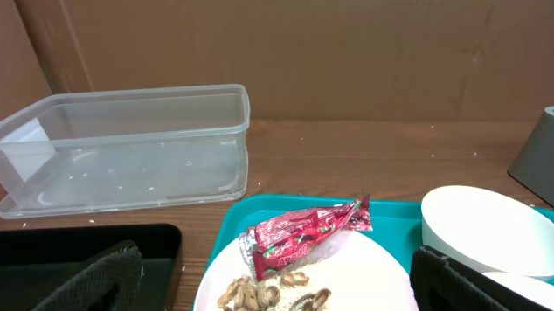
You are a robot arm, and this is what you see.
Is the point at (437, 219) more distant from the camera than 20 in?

No

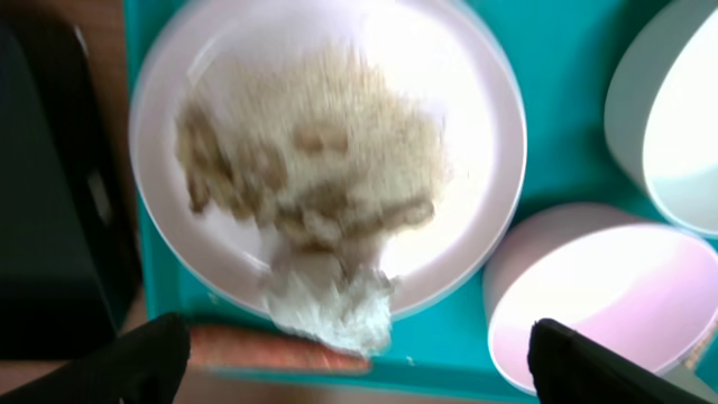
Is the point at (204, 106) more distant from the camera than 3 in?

Yes

